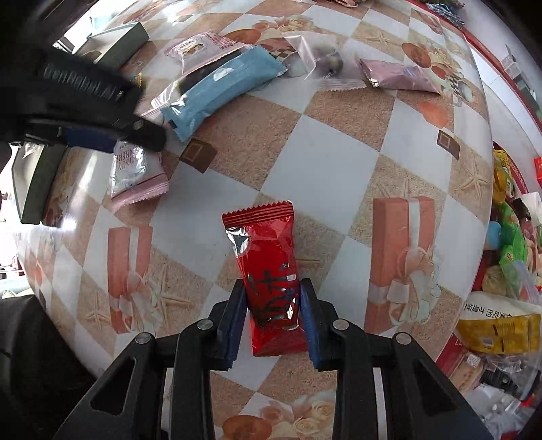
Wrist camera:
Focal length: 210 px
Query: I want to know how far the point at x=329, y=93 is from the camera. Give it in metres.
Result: 0.131 m
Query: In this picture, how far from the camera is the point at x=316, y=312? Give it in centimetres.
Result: 8.6 cm
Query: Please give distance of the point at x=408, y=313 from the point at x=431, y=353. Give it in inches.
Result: 2.1 in
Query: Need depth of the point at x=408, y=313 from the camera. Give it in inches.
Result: 4.5 in
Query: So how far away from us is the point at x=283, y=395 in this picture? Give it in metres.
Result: 0.120 m
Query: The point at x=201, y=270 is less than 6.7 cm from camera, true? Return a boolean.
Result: false
